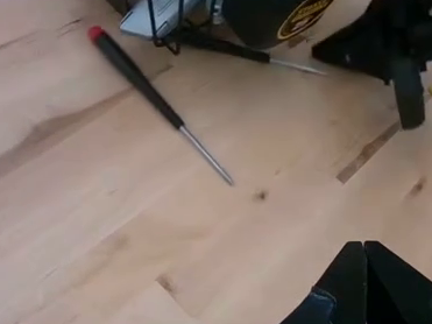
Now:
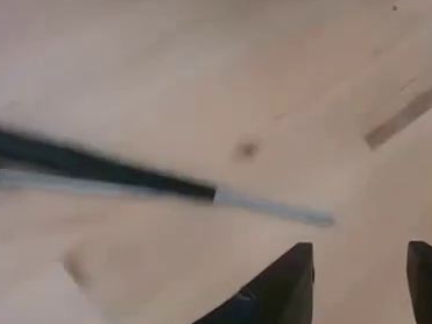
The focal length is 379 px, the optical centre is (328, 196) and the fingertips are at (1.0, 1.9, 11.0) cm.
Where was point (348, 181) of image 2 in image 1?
[331, 206]
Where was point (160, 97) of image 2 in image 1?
[200, 172]
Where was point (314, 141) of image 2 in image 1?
[304, 184]
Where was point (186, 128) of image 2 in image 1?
[220, 188]
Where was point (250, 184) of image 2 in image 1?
[268, 218]
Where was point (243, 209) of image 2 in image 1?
[265, 233]
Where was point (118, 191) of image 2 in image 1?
[185, 234]
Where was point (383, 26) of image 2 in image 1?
[331, 107]
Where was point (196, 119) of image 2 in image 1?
[225, 182]
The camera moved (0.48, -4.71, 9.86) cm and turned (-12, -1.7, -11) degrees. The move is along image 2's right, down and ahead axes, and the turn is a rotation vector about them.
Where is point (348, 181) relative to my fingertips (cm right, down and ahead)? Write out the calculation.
Same point in image 1: (331, 206)
Lens distortion: small
Without the rotation = (331, 206) rotated by (12, 1.7, 11) degrees = (348, 128)
Shift in y = 128 - 181 = -53 px
Pixels from centre = 128 - 196 = -68 px
Depth = (focal length * move down - pixels from centre * move ahead) / shift = (379 * (-4.71) - (-68) * 9.86) / (-53) = (-1785.09 - (-670.48)) / (-53) = -1114.61 / (-53) = 21.0 cm
Right of the camera = (x - centre x) * depth / focal length = (348 - 328) * 21.0 / 379 = 1.1 cm
Down from the camera = (y - centre y) * depth / focal length = (181 - 196) * 21.0 / 379 = -0.8 cm
Offset = (right, down, depth) - fingertips = (1.1, -0.8, 21.0) - (1.0, 1.9, 11.0) = (0.1, -2.7, 10.0) cm
Would the fingertips close on that exact spot? no
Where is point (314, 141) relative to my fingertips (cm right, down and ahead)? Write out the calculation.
Same point in image 1: (304, 184)
Lens distortion: small
Without the rotation = (304, 184) rotated by (12, 1.7, 11) degrees = (325, 100)
Shift in y = 100 - 141 = -41 px
Pixels from centre = 100 - 196 = -96 px
Depth = (focal length * move down - pixels from centre * move ahead) / shift = (379 * (-4.71) - (-96) * 9.86) / (-41) = (-1785.09 - (-946.56)) / (-41) = -838.53 / (-41) = 20.5 cm
Right of the camera = (x - centre x) * depth / focal length = (314 - 328) * 20.5 / 379 = -0.8 cm
Down from the camera = (y - centre y) * depth / focal length = (141 - 196) * 20.5 / 379 = -3.0 cm
Offset = (right, down, depth) - fingertips = (-0.8, -3.0, 20.5) - (1.0, 1.9, 11.0) = (-1.8, -4.9, 9.5) cm
Would the fingertips close on that exact spot? no
